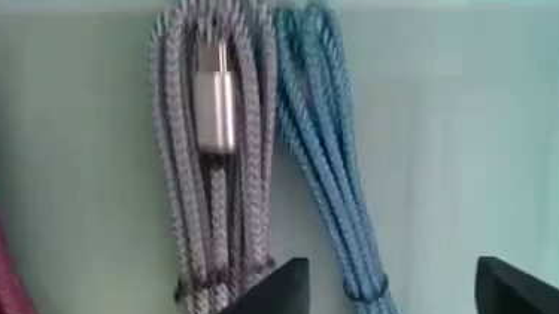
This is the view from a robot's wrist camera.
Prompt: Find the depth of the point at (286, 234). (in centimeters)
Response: It's roughly 13.9 cm from the lens.

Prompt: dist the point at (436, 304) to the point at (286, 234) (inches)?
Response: They're about 2.6 in apart.

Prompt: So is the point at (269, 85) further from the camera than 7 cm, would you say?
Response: yes

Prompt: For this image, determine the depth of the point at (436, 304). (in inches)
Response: Depth: 6.5 in.

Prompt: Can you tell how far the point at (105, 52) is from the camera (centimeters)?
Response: That's 12.0 cm.

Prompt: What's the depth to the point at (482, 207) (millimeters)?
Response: I'd estimate 166 mm.

